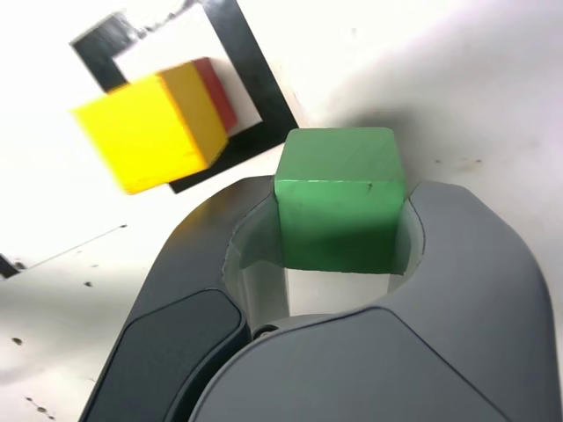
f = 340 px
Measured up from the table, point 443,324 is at 16.2cm.
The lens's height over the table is 20.7cm.
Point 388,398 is 17.5cm above the table.
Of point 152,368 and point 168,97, point 152,368 is higher.
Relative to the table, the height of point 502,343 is 16.6cm.
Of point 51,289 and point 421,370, point 421,370 is higher.
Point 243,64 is 0.0cm above the table.
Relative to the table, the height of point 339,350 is 16.7cm.
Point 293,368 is 17.0cm above the table.
